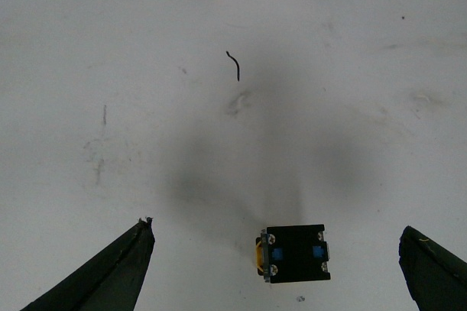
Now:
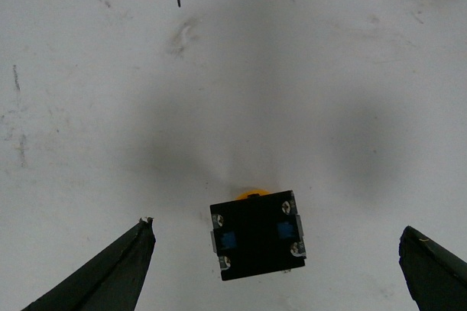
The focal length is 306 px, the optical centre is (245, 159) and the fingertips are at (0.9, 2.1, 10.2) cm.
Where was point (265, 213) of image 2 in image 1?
[304, 238]
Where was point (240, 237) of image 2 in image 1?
[286, 252]
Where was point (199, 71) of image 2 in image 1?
[248, 130]
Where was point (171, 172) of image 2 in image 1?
[216, 205]
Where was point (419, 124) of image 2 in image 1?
[413, 193]
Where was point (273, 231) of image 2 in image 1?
[309, 252]
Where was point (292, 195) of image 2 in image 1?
[324, 228]
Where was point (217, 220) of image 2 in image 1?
[269, 239]
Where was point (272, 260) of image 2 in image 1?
[307, 272]
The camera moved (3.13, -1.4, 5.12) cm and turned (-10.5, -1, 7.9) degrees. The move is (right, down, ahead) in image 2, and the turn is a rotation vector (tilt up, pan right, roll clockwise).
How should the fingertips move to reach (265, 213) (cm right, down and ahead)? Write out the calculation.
In image 1: (304, 238)
Lens distortion: small
Corrected for the turn = (304, 238) rotated by (10.5, 1, -7.9) degrees = (314, 172)
Parallax in x = 314 − 265 = 49 px
Pixels from centre = 314 − 245 = 69 px
Depth = (focal length × move right − pixels from centre × move ahead) / parallax = (306 × 3.13 − 69 × 5.12) / 49 = (957.78 − 353.28) / 49 = 604.5 / 49 = 12.3 cm
Right of the camera = (x − centre x) × depth / focal length = (265 − 245) × 12.3 / 306 = 0.8 cm
Down from the camera = (y − centre y) × depth / focal length = (213 − 159) × 12.3 / 306 = 2.2 cm
From the fingertips = (right, down, depth) − fingertips = (0.8, 2.2, 12.3) − (0.9, 2.1, 10.2) = (-0.1, 0.1, 2.1) cm
Between the fingers? no
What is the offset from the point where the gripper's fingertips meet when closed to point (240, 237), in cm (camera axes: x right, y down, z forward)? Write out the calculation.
In image 1: (286, 252)
Lens distortion: small
Corrected for the turn = (286, 252) rotated by (10.5, 1, -7.9) degrees = (298, 187)
Parallax in x = 298 − 240 = 58 px
Pixels from centre = 298 − 245 = 53 px
Depth = (focal length × move right − pixels from centre × move ahead) / parallax = (306 × 3.13 − 53 × 5.12) / 58 = (957.78 − 271.36) / 58 = 686.42 / 58 = 11.8 cm
Right of the camera = (x − centre x) × depth / focal length = (240 − 245) × 11.8 / 306 = -0.2 cm
Down from the camera = (y − centre y) × depth / focal length = (237 − 159) × 11.8 / 306 = 3.0 cm
From the fingertips = (right, down, depth) − fingertips = (-0.2, 3.0, 11.8) − (0.9, 2.1, 10.2) = (-1.1, 0.9, 1.6) cm
Between the fingers? maybe
